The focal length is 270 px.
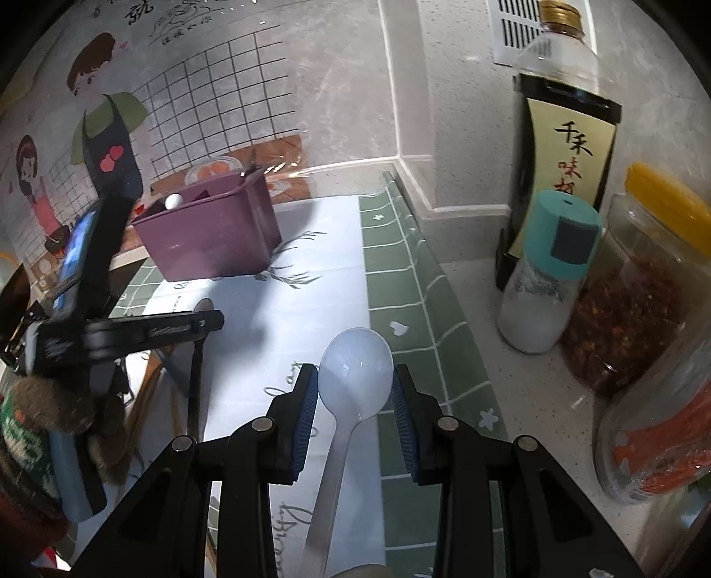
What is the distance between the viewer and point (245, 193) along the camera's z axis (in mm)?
245

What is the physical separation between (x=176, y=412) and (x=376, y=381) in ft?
0.610

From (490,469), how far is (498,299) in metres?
0.199

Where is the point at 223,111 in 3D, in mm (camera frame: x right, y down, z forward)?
(-203, -295, 312)

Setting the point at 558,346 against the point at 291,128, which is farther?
the point at 291,128

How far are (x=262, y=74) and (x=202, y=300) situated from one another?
33.2cm

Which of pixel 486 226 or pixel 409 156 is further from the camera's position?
pixel 409 156

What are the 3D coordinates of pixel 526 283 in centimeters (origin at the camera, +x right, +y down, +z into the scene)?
(11.8, -1.3, 16.0)

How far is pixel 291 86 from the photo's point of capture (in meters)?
0.298

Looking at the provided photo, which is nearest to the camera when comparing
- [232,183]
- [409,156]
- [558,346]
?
[558,346]

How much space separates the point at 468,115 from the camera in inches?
7.08

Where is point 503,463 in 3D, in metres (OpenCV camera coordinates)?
(0.044, 0.048, 0.062)

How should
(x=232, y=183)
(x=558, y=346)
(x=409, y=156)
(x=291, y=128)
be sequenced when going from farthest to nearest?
(x=291, y=128) > (x=409, y=156) > (x=232, y=183) > (x=558, y=346)

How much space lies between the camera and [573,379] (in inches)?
6.22

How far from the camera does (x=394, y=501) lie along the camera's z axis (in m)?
0.128

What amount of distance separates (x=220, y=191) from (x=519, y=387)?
0.381 meters

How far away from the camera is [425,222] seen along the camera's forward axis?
24.4 cm

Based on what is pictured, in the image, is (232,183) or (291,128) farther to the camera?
(291,128)

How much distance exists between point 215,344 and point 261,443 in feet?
0.641

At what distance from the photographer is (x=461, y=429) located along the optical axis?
0.073 meters

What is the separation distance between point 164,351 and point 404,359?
23.8 cm

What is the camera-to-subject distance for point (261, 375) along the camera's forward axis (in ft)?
0.677

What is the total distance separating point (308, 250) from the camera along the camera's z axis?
1.055 ft
